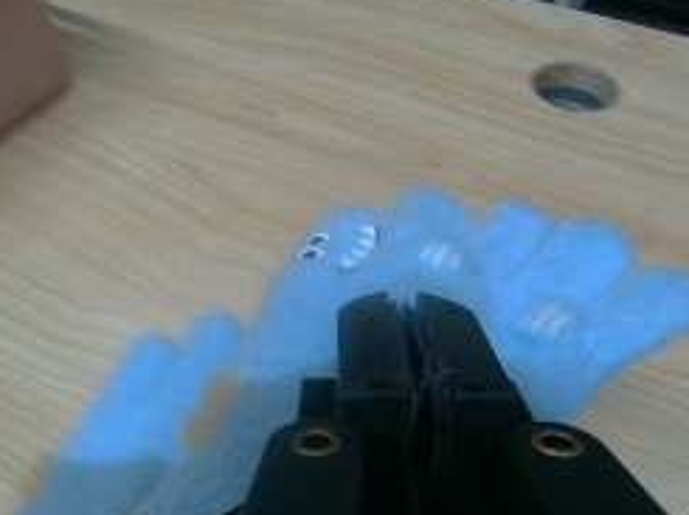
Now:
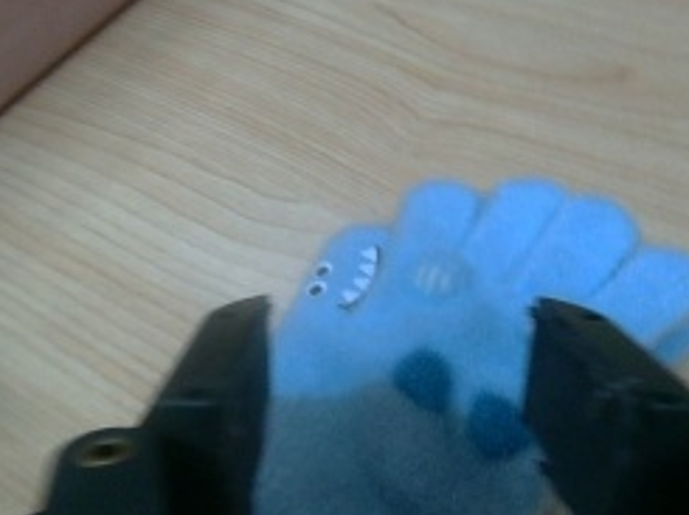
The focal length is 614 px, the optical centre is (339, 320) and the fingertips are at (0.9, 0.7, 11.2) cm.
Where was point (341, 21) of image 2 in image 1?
[152, 172]
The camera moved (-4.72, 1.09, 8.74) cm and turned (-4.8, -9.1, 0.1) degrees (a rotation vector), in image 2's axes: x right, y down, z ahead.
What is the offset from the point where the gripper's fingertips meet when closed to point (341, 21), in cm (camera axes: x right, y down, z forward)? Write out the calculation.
Same point in image 1: (152, 172)
Lens distortion: small
Without the rotation = (152, 172) rotated by (4.8, 9.1, -0.1) degrees = (251, 123)
Disparity in y = 123 − 21 = 102 px
Pixels from centre = 123 − 320 = -197 px
Depth = (focal length × move down − pixels from centre × move ahead) ÷ disparity = (614 × 1.09 − (-197) × 8.74) ÷ 102 = (669.26 − (-1721.78)) ÷ 102 = 2391.04 ÷ 102 = 23.4 cm
Right of the camera = (x − centre x) × depth ÷ focal length = (341 − 339) × 23.4 ÷ 614 = 0.1 cm
Down from the camera = (y − centre y) × depth ÷ focal length = (21 − 320) × 23.4 ÷ 614 = -11.4 cm
From the fingertips = (right, down, depth) − fingertips = (0.1, -11.4, 23.4) − (0.9, 0.7, 11.2) = (-0.8, -12.1, 12.2) cm
Between the fingers? no
